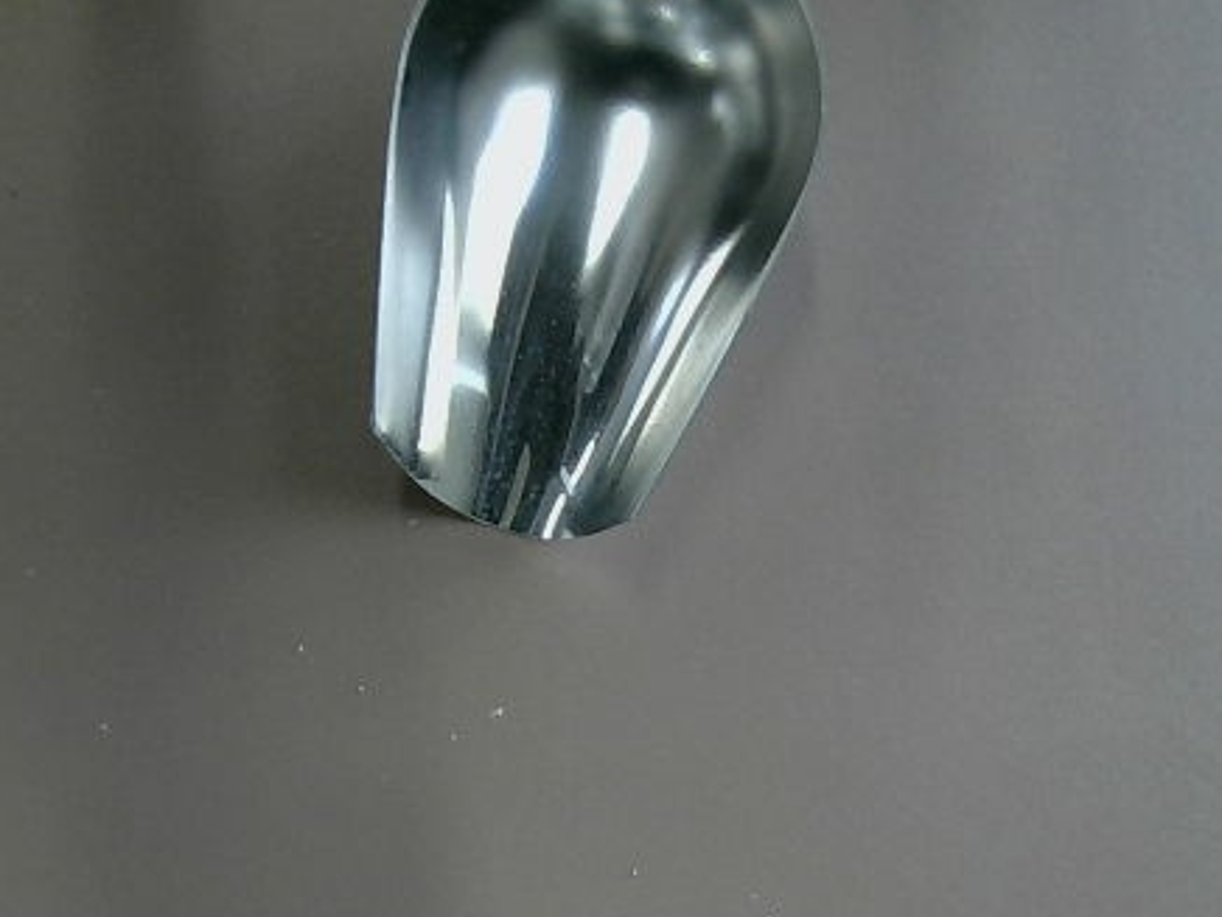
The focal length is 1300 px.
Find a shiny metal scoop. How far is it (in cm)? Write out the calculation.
Pixel: (589, 245)
Edge pixels: (379, 244), (771, 264)
Size in the image = sqrt((771 - 379)**2 + (264 - 244)**2) = 393 px
True size ~ 9.2 cm
Depth = focal length * true size / size in the image = 1300 * 9.2 / 393 = 30.4 cm
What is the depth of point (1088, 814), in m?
0.339
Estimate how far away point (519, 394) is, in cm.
31.6
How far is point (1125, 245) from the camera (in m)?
0.336
